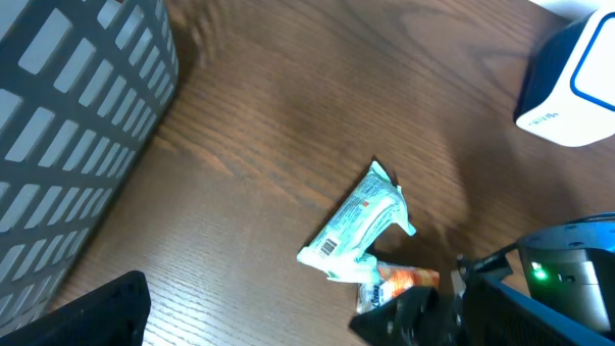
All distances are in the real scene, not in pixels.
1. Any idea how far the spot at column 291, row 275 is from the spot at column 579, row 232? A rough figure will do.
24 cm
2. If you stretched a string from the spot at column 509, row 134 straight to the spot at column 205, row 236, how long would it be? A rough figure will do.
37 cm
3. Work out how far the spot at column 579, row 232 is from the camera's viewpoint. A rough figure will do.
18 cm
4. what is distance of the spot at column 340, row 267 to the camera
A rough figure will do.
31 cm
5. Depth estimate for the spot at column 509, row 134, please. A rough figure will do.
40 cm
